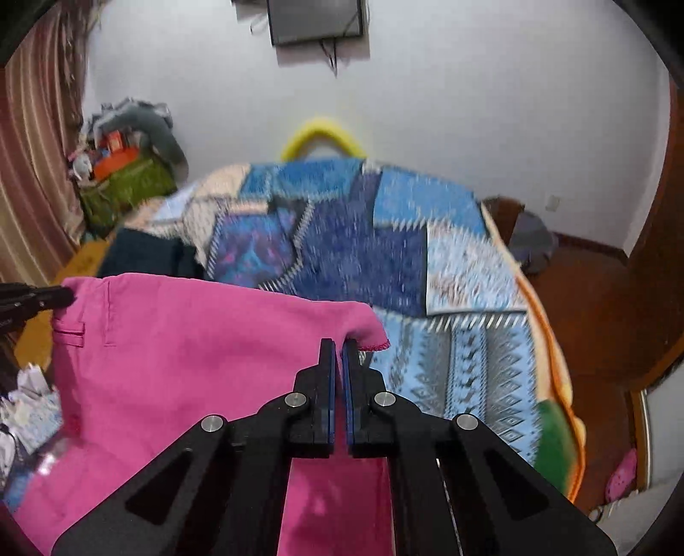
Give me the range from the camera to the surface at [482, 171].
~107.4 centimetres.
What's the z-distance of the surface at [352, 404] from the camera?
~7.6 centimetres.
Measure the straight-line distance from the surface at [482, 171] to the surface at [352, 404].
~137.2 centimetres.
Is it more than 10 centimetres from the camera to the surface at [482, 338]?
Yep.
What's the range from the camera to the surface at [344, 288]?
~36.3 centimetres.
